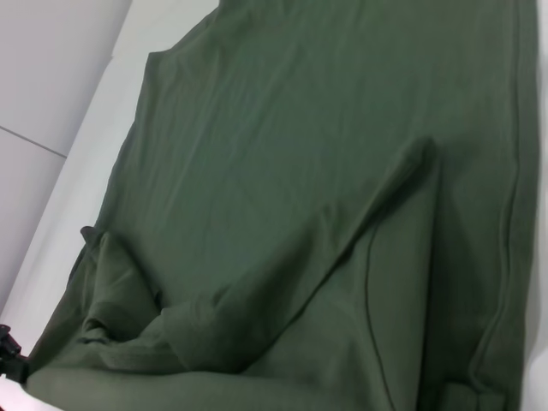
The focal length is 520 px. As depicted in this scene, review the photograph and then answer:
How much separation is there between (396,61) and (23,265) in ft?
2.516

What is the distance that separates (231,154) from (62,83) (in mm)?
674

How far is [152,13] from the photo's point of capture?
2.849 feet

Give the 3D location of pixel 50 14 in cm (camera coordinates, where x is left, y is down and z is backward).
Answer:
(41.8, -35.5, -95.8)

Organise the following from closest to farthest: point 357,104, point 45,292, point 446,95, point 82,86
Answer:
point 446,95, point 357,104, point 45,292, point 82,86

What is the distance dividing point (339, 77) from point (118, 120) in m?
0.502

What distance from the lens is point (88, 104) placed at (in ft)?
3.274

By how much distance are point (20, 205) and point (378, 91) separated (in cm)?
79.4

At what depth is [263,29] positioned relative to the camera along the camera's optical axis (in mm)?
484

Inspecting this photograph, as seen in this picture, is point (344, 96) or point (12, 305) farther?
point (12, 305)

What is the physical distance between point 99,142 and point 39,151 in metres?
0.208

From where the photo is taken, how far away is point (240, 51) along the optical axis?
1.654 ft

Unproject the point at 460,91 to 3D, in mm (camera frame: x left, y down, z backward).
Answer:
(-93, -60, -267)

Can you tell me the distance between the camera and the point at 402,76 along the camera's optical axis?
306mm

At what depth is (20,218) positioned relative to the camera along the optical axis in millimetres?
919

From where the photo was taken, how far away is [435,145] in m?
0.263

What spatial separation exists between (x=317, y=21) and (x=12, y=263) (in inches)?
29.02

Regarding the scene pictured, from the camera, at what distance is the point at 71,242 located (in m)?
0.702

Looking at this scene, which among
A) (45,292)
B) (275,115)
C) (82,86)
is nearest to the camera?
(275,115)

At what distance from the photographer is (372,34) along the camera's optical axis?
0.346 m

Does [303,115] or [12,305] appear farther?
[12,305]

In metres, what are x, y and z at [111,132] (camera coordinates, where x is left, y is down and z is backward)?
(0.246, -0.113, -0.770)

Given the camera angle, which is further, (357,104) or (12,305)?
(12,305)
